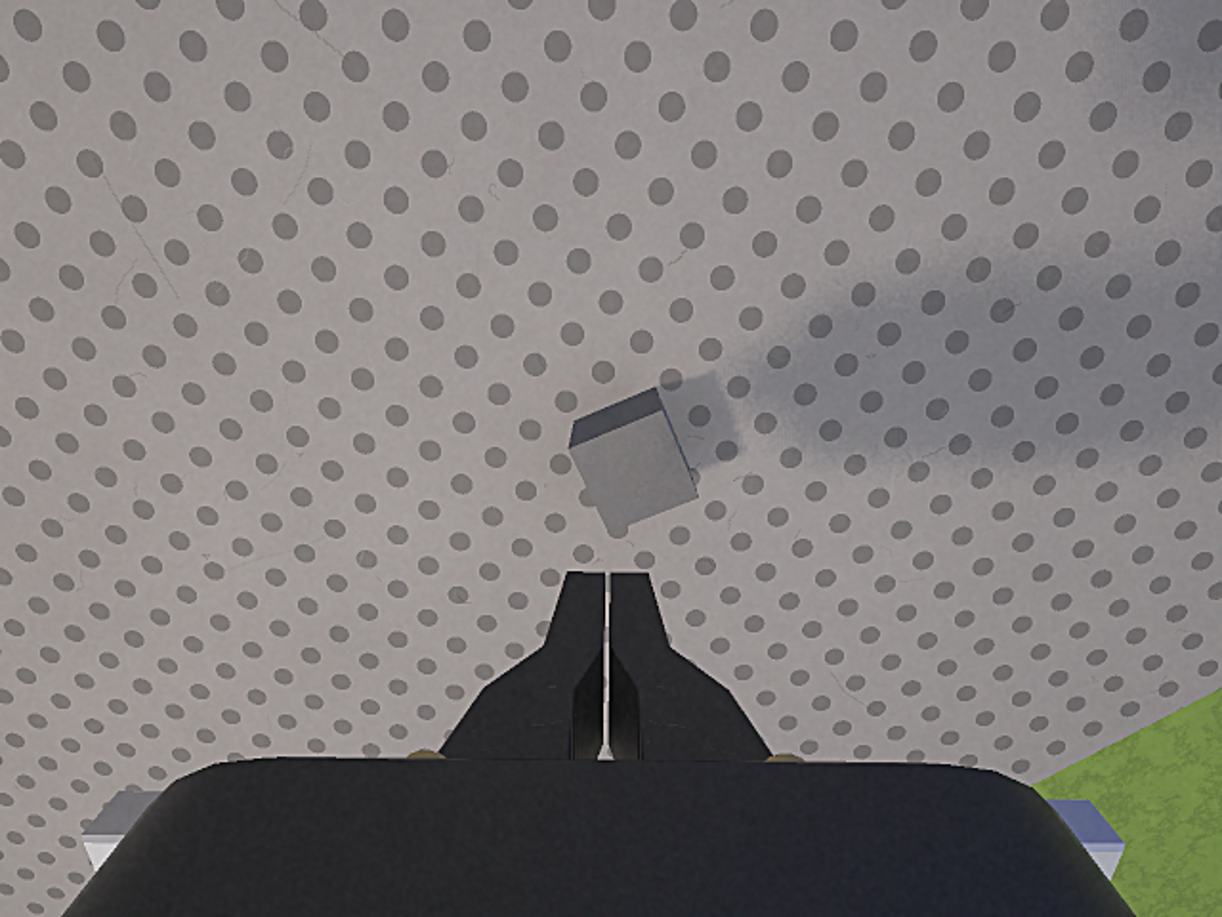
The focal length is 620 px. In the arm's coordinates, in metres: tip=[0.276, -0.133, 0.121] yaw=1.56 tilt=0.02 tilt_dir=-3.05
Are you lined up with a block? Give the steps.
Block: at (631, 461)
Going straight down, the gripper lands at: (609, 482)
Gap right in the image ≈ 0.006 m
Gap up in the image ≈ 0.006 m
Image right, in the arm's axes = (cos(yaw), sin(yaw)) = (cos(1.56), sin(1.56)) = (0.011, 1.000)
Image up, in the arm's axes = (-sin(yaw), cos(yaw)) = (-1.000, 0.011)
Move = gap right × image right + gap up × image up = 0.006 × (0.011, 1.000) + 0.006 × (-1.000, 0.011) = (-0.006, 0.006) m
New position = tip + move = (0.276, -0.133) + (-0.006, 0.006) = (0.270, -0.127) m
Distance to move = √((-0.006)² + 0.006²) = 0.008 m
Lined up (within 0.02 m)? 0.008 < 0.02, so yes
